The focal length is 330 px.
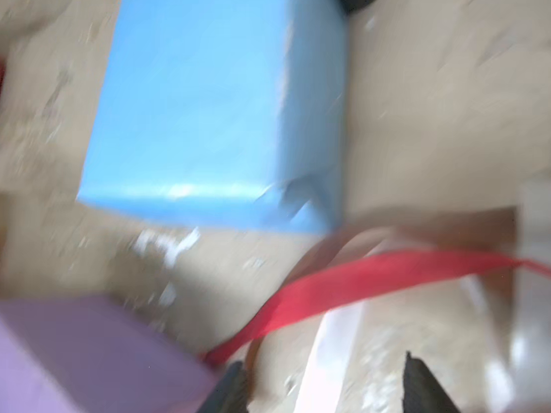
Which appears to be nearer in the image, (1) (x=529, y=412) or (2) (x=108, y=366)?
(1) (x=529, y=412)

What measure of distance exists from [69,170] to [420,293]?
33.8cm

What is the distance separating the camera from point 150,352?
0.226 meters

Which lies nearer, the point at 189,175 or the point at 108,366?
the point at 189,175

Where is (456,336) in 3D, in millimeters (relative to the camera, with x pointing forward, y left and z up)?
(163, -93, -62)

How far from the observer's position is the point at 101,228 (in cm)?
31.4

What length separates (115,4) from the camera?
38.1 cm

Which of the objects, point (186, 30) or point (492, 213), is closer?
point (492, 213)

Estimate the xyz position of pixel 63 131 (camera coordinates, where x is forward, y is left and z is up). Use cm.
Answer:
(37.5, 21.2, 7.3)

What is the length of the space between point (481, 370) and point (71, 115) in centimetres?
41.1

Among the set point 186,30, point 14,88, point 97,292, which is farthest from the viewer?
point 14,88

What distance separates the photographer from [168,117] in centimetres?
18.1

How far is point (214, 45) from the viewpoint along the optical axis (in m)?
0.175

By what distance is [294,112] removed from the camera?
0.500ft

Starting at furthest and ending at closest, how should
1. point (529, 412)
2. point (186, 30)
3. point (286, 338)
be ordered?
1. point (286, 338)
2. point (186, 30)
3. point (529, 412)

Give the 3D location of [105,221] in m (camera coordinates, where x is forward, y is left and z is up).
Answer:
(0.313, 0.142, -0.011)

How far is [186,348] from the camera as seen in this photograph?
245 mm

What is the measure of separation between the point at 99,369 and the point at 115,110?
132mm

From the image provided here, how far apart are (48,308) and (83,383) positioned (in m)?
0.074

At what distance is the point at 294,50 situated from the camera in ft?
0.511

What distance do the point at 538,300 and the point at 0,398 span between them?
27.4 cm

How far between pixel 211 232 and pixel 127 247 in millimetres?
83

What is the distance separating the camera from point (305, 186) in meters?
0.160
